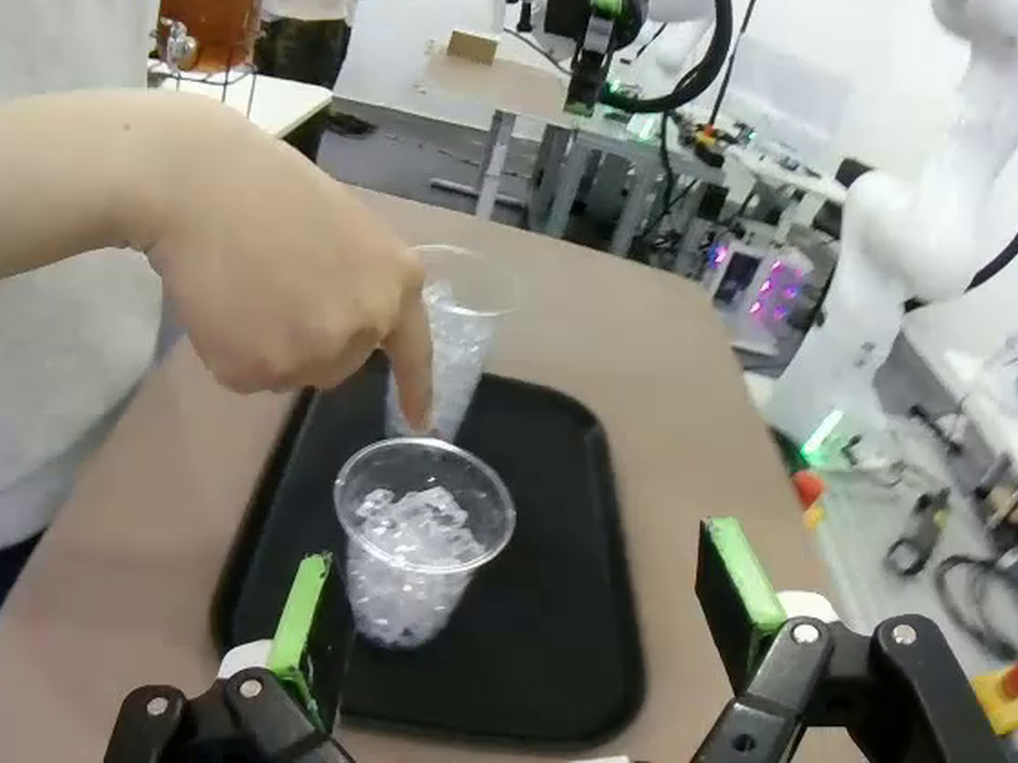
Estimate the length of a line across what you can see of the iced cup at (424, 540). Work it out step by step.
Actual size ≈ 8.6 cm
Edge pixels: (347, 552), (512, 527)
Size in the image = sqrt((512 - 347)^2 + (552 - 527)^2) = 167 px
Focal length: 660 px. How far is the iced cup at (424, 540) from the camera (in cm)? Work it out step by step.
Distance = focal length * actual size / size in the image = 660 * 8.6 / 167 = 34.0 cm
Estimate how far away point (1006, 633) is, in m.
0.650
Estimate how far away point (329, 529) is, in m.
0.420
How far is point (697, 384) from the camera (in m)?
0.720
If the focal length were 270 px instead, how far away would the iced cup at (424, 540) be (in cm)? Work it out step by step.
Distance = focal length * actual size / size in the image = 270 * 8.6 / 167 = 13.9 cm
